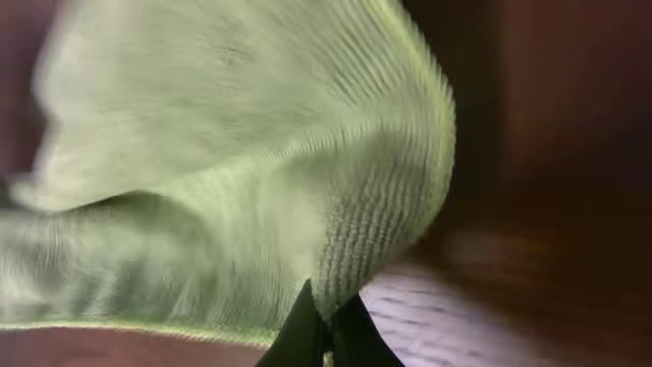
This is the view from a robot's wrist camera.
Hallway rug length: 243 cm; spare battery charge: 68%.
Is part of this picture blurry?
Yes, much of it is.

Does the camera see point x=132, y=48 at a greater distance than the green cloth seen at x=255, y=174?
yes

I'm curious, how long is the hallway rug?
The hallway rug is 243 cm long.

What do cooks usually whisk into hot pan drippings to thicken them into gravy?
Flour or cornstarch

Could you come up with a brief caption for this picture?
Gripper pinching ribbed fabric

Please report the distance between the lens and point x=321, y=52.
approximately 11.7cm

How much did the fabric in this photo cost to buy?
The photo can't tell me what the fabric cost.

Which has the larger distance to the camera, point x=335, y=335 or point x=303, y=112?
point x=303, y=112

